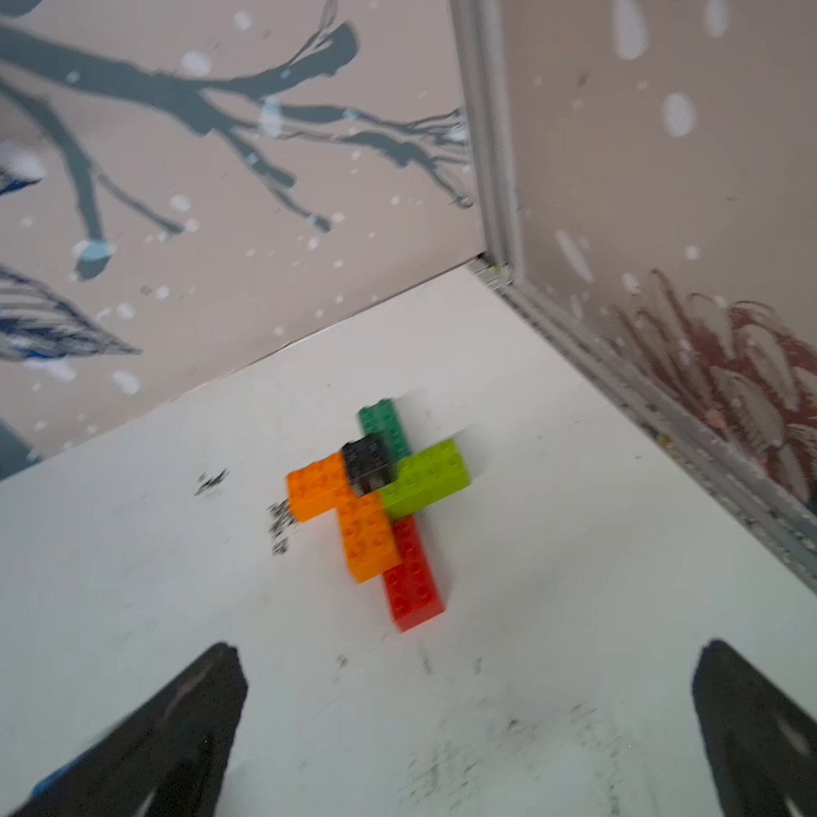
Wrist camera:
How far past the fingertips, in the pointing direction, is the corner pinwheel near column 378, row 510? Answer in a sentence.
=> Counting only the direction the gripper points, the corner pinwheel near column 378, row 510 is ahead of the jaw tips by 189 millimetres.
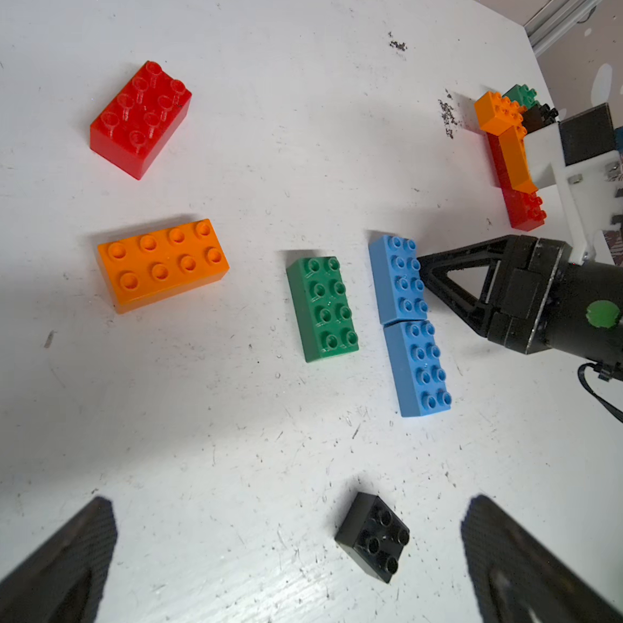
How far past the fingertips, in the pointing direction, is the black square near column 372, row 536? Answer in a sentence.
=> Counting only the direction the gripper points, the black square near column 372, row 536 is ahead of the jaw tips by 66 millimetres.
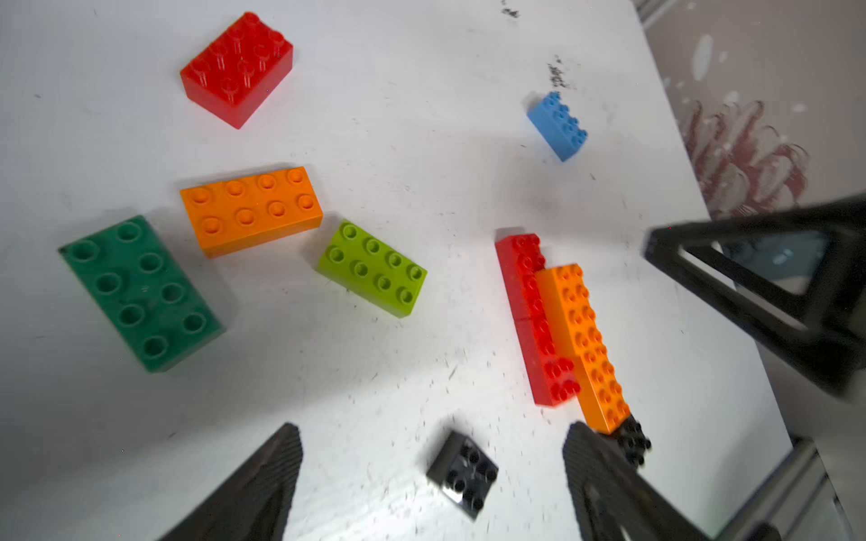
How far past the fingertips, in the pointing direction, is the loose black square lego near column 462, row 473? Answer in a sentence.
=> Counting only the direction the gripper points, the loose black square lego near column 462, row 473 is ahead of the jaw tips by 47 millimetres.
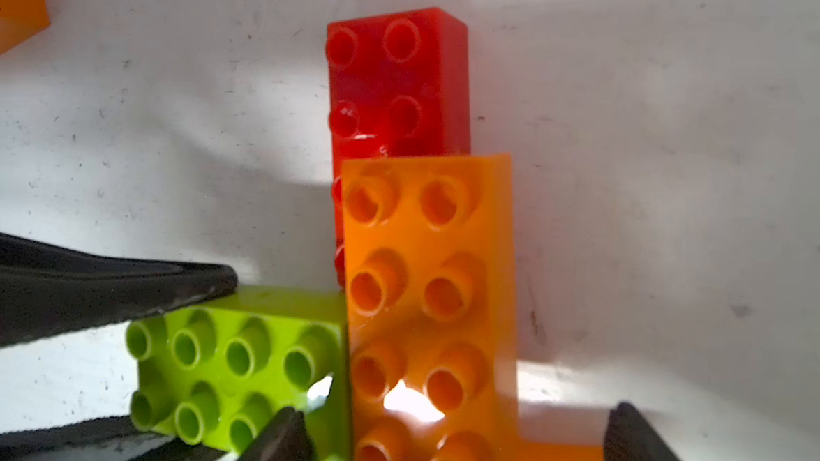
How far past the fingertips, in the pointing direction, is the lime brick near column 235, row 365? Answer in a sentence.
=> Counting only the direction the gripper points, the lime brick near column 235, row 365 is ahead of the jaw tips by 12 millimetres.
